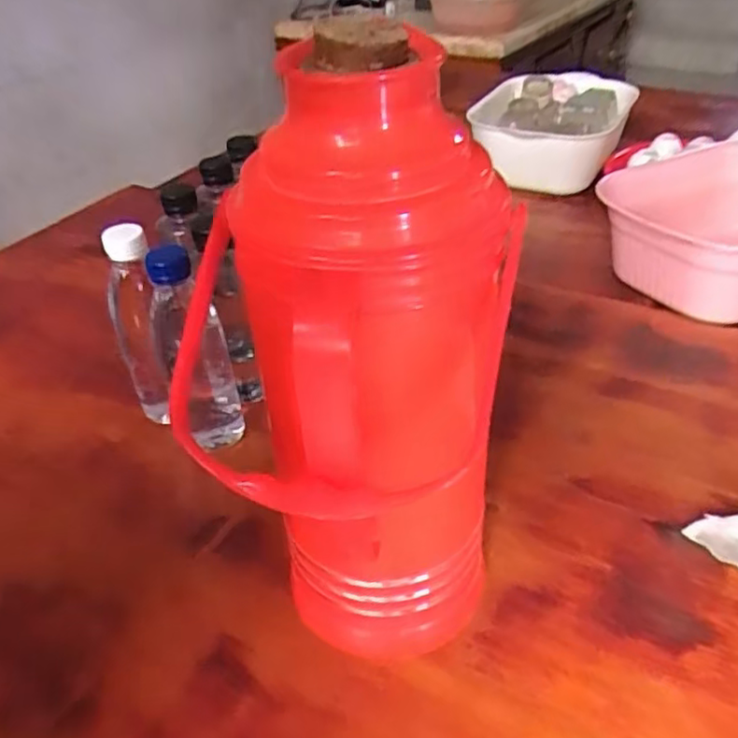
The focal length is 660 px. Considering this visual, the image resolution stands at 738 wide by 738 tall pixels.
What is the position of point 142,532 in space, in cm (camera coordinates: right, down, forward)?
(-17.7, 12.8, 51.6)

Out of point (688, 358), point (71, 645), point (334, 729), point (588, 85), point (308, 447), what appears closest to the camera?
point (308, 447)

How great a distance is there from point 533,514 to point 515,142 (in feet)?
2.209

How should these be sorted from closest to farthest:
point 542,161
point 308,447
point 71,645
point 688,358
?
1. point 308,447
2. point 71,645
3. point 688,358
4. point 542,161

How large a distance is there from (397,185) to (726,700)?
36.7 cm

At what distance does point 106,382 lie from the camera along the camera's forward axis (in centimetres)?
65.8

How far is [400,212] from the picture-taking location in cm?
25.6

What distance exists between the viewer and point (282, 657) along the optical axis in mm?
430

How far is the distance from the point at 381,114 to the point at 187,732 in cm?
36.3

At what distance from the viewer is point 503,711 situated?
39.9 cm

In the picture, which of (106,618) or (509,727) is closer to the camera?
(509,727)

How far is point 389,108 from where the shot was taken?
0.808 ft

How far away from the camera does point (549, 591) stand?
1.510 ft

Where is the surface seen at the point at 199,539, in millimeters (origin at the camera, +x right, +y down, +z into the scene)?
(-130, 130, 505)

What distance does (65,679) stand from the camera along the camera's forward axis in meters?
0.424

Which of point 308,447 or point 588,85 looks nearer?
point 308,447

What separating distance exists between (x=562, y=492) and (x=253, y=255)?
0.359 meters

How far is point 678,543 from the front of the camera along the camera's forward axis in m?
0.487

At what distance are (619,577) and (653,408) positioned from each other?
0.199 metres

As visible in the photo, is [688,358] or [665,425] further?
[688,358]

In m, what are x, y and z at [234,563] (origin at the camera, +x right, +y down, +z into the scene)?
(-0.100, 0.144, 0.489)

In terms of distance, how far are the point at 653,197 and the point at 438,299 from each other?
2.157 ft

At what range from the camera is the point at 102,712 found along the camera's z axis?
16.02 inches
